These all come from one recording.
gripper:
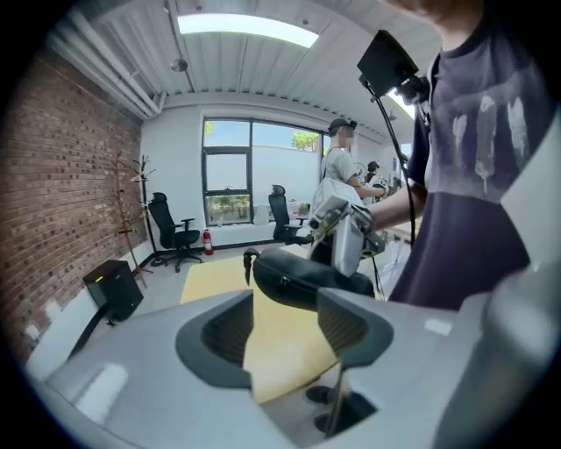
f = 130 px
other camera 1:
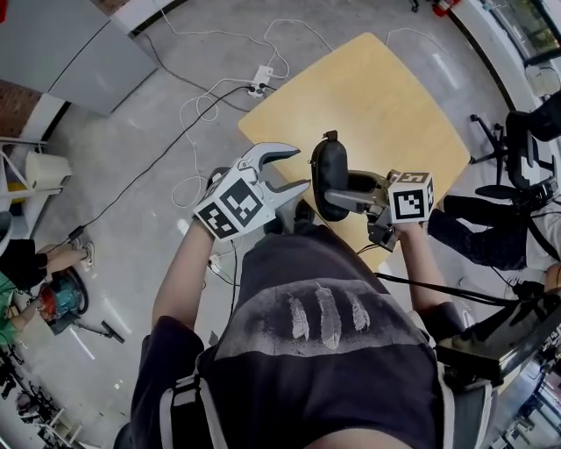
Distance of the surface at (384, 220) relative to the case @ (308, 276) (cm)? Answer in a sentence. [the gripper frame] A straight line from the case @ (308, 276) to the surface at (384, 220) would be 23 cm long.
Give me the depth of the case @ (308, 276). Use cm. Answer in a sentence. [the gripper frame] Relative to the camera, the case @ (308, 276) sits at a depth of 13 cm.
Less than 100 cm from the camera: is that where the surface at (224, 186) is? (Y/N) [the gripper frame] N
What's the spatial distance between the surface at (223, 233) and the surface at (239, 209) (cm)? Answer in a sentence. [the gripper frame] The segment joining the surface at (223, 233) and the surface at (239, 209) has a length of 57 cm.
